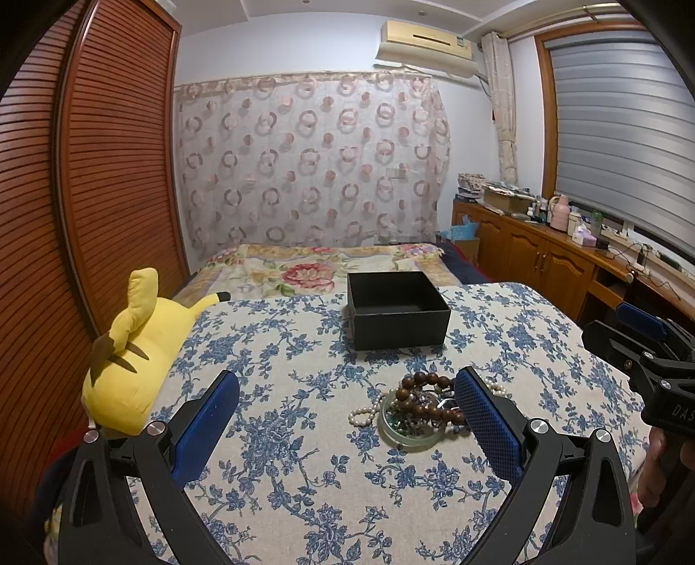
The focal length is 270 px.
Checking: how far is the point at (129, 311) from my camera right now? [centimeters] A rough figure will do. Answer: Somewhere near 44 centimeters.
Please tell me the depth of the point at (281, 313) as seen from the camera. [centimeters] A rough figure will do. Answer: Estimated at 43 centimeters.
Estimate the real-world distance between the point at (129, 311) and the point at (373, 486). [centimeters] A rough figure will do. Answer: Looks like 58 centimeters.
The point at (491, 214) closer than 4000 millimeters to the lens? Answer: yes
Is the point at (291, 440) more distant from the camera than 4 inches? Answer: yes
